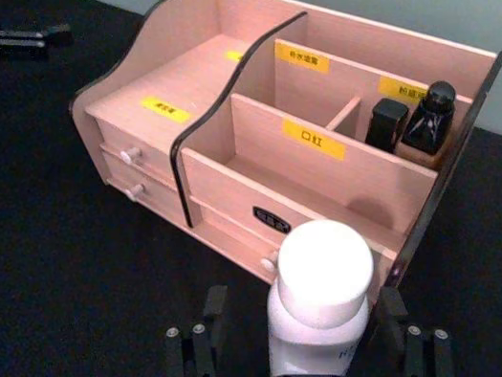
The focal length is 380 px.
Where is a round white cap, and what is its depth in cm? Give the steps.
Pixel: (325, 263)
Edges: (325, 220), (325, 327)
Size in pixels = 327 − 220 = 107 px
Real size ≈ 4.0 cm
Distance = focal length × real size ÷ size in pixels = 380 × 4.0 ÷ 107 = 14.2 cm
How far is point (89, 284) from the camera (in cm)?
28.7
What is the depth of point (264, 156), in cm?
30.5
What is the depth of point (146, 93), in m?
0.322
